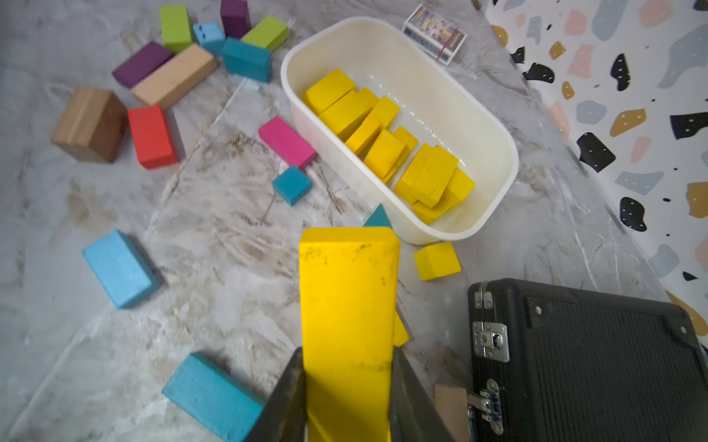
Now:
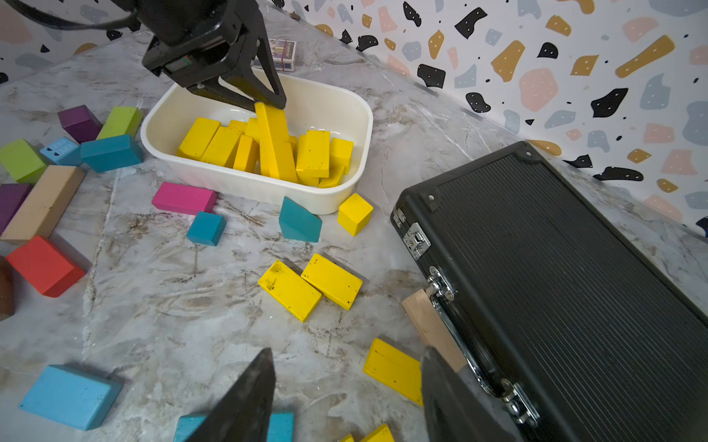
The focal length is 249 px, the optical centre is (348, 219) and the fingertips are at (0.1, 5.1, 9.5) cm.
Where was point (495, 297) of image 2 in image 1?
out of view
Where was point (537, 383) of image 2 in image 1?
out of view
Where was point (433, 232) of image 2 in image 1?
[518, 350]
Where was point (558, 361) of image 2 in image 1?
out of view
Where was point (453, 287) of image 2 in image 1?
[507, 422]
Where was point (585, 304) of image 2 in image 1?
out of view
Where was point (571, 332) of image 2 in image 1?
out of view
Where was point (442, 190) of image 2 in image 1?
[555, 308]
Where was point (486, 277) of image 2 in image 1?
out of view
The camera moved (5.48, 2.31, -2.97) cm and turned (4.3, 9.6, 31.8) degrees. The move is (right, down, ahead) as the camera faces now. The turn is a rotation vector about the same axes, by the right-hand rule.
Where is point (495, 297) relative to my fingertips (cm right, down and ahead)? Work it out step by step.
Match in image 1: out of view, so can't triangulate
Estimated depth ~ 22.1 cm
Right of the camera ~ 13.1 cm
Down from the camera ~ 6.5 cm
Offset = (right, down, depth) - fingertips = (13.1, 6.5, 22.1) - (0.1, 5.1, 9.5) = (13.0, 1.4, 12.6) cm
Between the fingers? no
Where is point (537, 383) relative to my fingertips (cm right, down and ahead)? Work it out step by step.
Match in image 1: out of view, so can't triangulate
Estimated depth ~ 19.3 cm
Right of the camera ~ 14.7 cm
Down from the camera ~ 11.9 cm
Offset = (right, down, depth) - fingertips = (14.7, 11.9, 19.3) - (0.1, 5.1, 9.5) = (14.6, 6.8, 9.8) cm
Between the fingers? no
